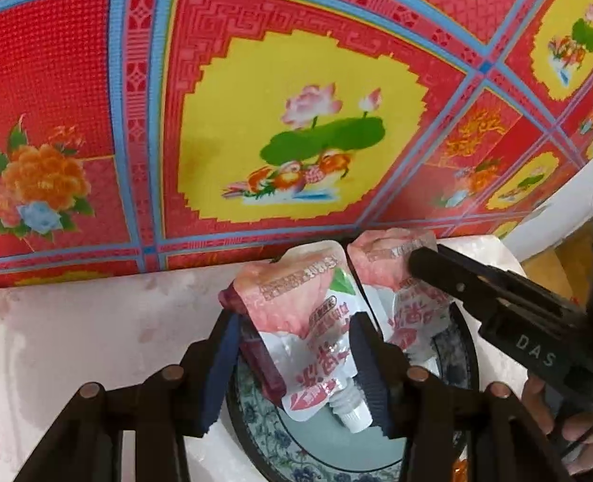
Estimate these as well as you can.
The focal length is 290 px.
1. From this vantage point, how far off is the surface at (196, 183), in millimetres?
122 millimetres.
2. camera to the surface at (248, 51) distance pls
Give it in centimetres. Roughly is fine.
8 centimetres.
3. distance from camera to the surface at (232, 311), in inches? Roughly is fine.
4 inches.
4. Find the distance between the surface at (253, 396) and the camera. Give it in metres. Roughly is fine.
0.12 metres.
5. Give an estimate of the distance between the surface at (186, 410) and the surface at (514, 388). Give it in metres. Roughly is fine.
0.28 metres.
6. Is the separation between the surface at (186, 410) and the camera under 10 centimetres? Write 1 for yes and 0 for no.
1
